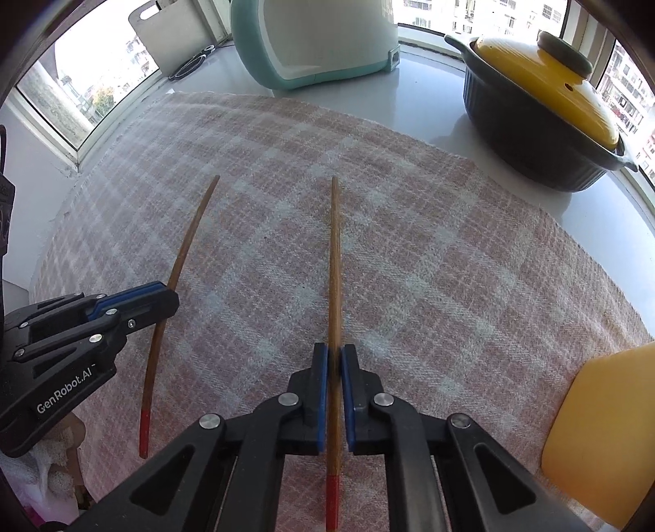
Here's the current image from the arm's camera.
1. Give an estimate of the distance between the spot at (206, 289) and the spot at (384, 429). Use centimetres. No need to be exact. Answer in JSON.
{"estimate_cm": 14}
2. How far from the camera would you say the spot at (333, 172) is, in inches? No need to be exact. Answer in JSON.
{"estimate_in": 6}
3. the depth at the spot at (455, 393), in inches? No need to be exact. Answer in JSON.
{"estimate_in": 5}
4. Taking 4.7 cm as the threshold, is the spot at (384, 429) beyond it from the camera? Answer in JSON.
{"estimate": true}
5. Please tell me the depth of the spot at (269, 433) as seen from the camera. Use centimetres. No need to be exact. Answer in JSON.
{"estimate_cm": 6}
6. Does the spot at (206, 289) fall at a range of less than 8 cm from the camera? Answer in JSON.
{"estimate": false}
